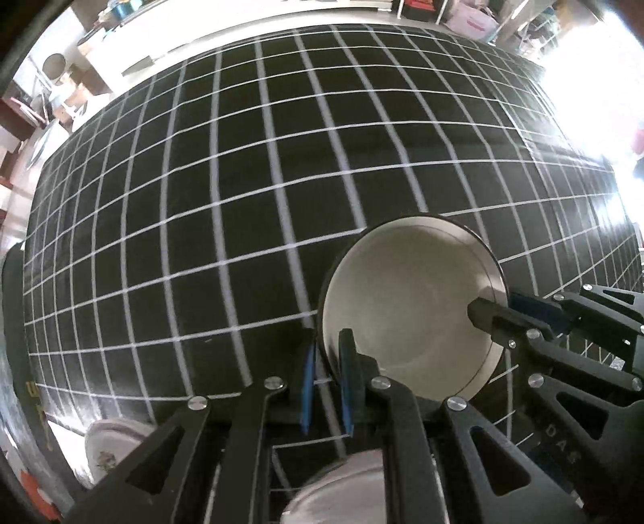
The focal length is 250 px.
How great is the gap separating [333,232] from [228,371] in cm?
12.5

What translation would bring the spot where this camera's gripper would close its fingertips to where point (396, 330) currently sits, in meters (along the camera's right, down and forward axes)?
(0.045, 0.003, 0.017)

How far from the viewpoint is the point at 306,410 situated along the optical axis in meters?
0.071

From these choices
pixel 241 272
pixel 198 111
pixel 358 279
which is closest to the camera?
pixel 358 279

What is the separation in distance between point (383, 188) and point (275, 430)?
17.2cm

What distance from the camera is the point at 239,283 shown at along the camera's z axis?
0.546 ft

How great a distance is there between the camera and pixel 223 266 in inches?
6.62

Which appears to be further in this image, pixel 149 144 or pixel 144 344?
pixel 149 144

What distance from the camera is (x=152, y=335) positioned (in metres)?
0.158

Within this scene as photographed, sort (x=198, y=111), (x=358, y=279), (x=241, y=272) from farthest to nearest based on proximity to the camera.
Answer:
1. (x=198, y=111)
2. (x=241, y=272)
3. (x=358, y=279)

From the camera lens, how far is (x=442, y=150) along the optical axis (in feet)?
0.618

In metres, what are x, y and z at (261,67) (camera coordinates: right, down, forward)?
(-0.073, -0.228, 0.201)

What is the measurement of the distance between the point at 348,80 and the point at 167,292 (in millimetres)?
260

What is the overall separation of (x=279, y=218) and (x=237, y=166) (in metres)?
0.062

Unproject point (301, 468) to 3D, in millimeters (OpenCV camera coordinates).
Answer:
(-19, 153, 145)

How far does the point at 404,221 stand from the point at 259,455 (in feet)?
0.452

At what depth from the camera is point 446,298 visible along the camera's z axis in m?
0.148

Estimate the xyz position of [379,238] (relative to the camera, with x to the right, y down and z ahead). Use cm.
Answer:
(3.2, -1.9, 14.5)

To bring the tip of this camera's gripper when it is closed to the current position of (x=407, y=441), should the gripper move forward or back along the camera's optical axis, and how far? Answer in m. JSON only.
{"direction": "back", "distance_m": 0.080}

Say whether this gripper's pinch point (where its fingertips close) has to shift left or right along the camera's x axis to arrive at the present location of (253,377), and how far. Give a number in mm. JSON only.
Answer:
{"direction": "left", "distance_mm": 51}

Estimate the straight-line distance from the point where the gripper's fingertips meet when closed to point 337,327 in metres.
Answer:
0.009

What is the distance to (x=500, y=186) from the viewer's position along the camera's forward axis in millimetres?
186

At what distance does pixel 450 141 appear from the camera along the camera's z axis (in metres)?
0.191

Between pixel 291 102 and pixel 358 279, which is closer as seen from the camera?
pixel 358 279

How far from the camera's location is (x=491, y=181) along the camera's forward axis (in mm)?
186

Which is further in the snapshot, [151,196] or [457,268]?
[151,196]

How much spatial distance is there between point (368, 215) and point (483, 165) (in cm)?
13.6
